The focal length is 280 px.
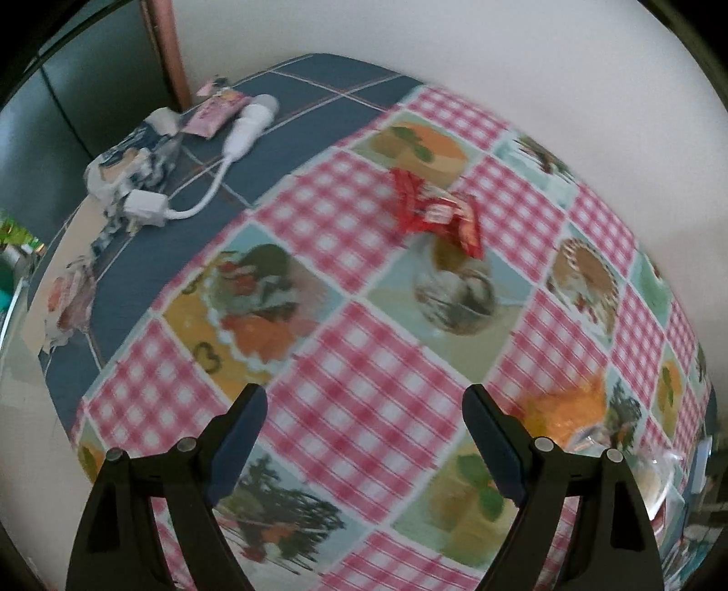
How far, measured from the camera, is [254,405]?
0.10 metres

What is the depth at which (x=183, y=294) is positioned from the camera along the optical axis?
0.665 feet

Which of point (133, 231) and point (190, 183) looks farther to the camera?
point (190, 183)

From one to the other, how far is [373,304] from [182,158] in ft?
1.00

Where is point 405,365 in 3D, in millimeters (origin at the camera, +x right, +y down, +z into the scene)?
(31, 38, 197)

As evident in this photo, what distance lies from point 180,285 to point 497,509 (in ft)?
1.06

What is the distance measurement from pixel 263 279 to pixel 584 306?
0.31 m

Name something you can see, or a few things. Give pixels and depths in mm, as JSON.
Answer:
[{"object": "red crinkled foil snack wrapper", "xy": [439, 214], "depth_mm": 196}]

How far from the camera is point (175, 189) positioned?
239 millimetres

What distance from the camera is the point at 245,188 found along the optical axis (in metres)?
0.24

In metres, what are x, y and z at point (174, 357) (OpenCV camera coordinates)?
(-0.151, 0.036, 0.185)

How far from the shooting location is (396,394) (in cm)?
19.0

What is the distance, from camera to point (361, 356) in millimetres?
197

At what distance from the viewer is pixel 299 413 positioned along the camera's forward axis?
181mm

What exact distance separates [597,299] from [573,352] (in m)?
0.08

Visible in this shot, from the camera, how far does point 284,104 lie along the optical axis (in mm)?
300

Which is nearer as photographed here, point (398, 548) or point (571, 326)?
point (398, 548)

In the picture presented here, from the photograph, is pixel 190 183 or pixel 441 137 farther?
pixel 441 137
